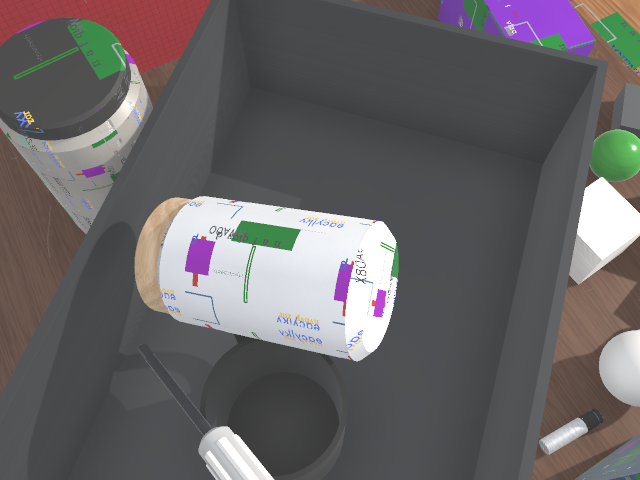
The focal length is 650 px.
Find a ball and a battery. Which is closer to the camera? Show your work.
Ball: pixel (616, 155), depth ≈ 48.1 cm
Battery: pixel (571, 431), depth ≈ 42.3 cm
Comparison: 42.3 < 48.1
Closer: battery
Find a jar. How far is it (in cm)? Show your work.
Position in the image: (72, 108)
Edge pixels: (18, 32), (123, 164)
Apparent size = √((123 − 18)² + (164 − 32)²) = 169 px
True size ≈ 9.6 cm
Distance from the camera = focal length × true size ÷ apparent size = 650 × 9.6 ÷ 169 = 36.9 cm
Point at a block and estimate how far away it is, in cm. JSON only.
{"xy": [602, 229], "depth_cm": 44.5}
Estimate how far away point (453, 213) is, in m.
0.500
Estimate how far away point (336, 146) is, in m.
0.526
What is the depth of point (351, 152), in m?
0.524
